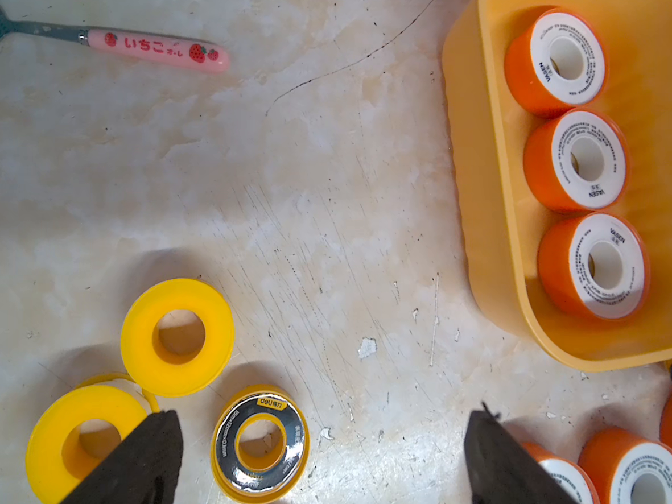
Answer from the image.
Across and up/down, how far is the yellow-orange storage box at (491, 175) from where the TCP is pointing? Round it. Spell it out.
Ten centimetres to the right / one centimetre up
What is the full left/right, up/down, forward/back move of the jaws toward the pink handle at (156, 46)? Round it. Spell it out.
Nine centimetres to the left / seven centimetres up / nineteen centimetres forward
How far is the yellow-orange storage box at (491, 175) beyond where the jaws currently end, along the gripper axis? Round it. Spell it out.
Fifteen centimetres
